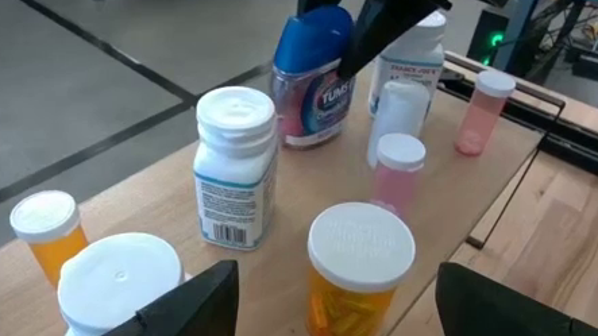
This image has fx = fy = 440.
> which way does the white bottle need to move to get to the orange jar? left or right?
Right.
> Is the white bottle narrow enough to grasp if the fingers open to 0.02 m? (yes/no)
No.
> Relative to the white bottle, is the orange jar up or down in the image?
Down.
